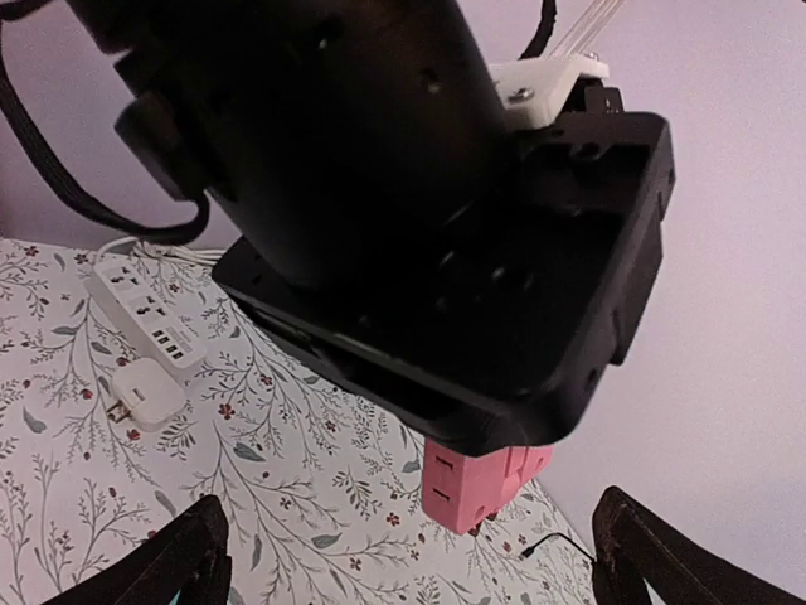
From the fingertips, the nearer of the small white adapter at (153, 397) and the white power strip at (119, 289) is the small white adapter.
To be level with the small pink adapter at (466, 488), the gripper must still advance 2 cm.
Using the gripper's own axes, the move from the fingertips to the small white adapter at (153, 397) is 22 cm to the left, 13 cm down and 20 cm forward.
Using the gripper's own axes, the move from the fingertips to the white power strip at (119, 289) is 29 cm to the left, 6 cm down and 28 cm forward.
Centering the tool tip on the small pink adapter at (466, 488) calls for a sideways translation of 2 cm to the right.
